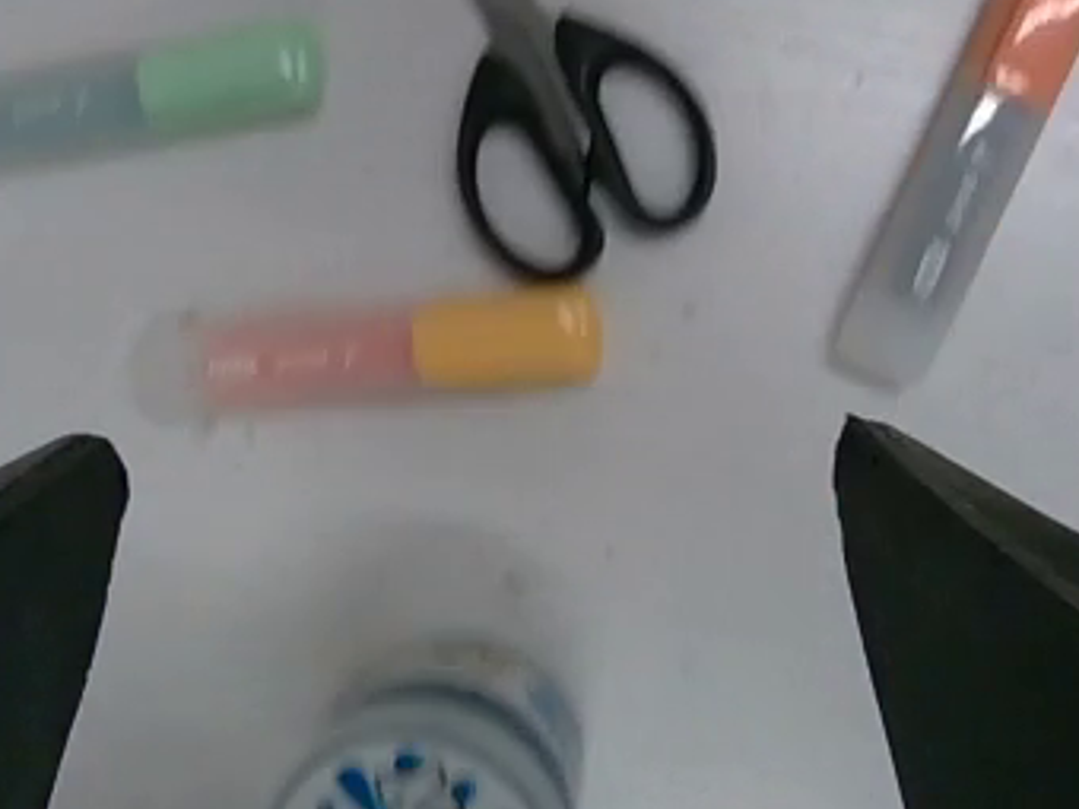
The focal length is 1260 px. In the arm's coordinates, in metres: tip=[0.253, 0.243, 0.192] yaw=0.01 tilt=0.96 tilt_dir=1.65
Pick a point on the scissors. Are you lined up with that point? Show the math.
Scissors: pixel (515, 65)
Where the gripper would land if lowered straight down: (569, 423)
Offset right in the picture ≈ -0.011 m
Offset up in the picture ≈ 0.091 m
Picture right, in the arm's axes = (cos(yaw), sin(yaw)) = (cos(0.01), sin(0.01)) = (1.000, 0.010)
Picture up, in the arm's axes = (-sin(yaw), cos(yaw)) = (-0.010, 1.000)
Move = offset right · picture right + offset up · picture up = -0.011 · (1.000, 0.010) + 0.091 · (-0.010, 1.000) = (-0.012, 0.091) m
New position = tip + move = (0.253, 0.243) + (-0.012, 0.091) = (0.241, 0.334) m
Length of the move = √((-0.012)² + 0.091²) = 0.092 m
Lined up (within 0.02 m)? 0.092 ≥ 0.02, so no
